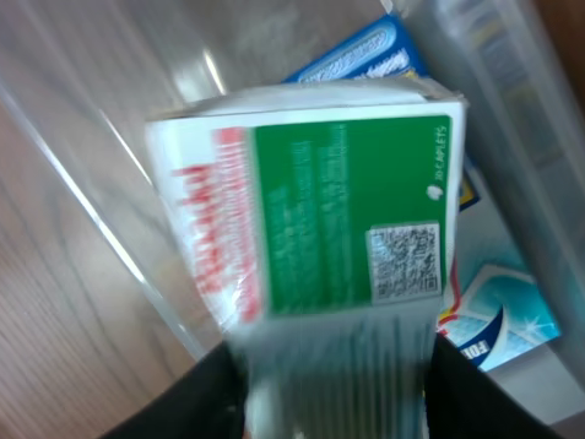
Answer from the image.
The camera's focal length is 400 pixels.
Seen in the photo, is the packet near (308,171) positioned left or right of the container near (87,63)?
right

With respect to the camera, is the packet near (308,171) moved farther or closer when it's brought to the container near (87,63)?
farther

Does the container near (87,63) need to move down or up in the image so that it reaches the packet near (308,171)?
down

